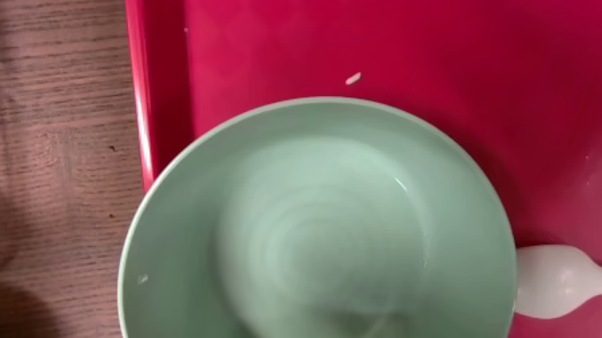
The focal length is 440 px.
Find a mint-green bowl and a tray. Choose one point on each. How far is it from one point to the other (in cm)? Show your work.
Mint-green bowl: pixel (318, 274), depth ≈ 17.6 cm
Tray: pixel (594, 76), depth ≈ 17.6 cm
Gap in the image plane ≈ 13.9 cm
Depth gap = 17.6 - 17.6 = 0.0 cm
Distance = √(gap in the image plane² + depth gap²) = √(13.9² + 0.0²) = 13.9 cm
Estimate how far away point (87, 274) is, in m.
0.166
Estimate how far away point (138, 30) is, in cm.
13.3
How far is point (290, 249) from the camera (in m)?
0.171
